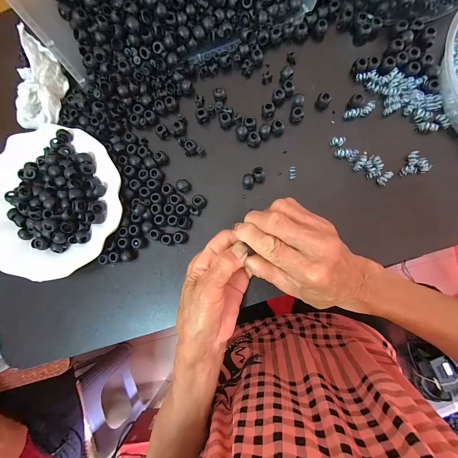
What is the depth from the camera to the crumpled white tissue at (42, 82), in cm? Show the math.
Opposite edges: (22, 23), (20, 125)
Actual size parallel to the image plane ≈ 12.7 cm
Size in the image = √((22 - 20)² + (125 - 23)²) = 102 px
Focal length ≈ 230 px
Distance from the camera = focal length × actual size / size in the image = 230 × 12.7 / 102 = 28.6 cm
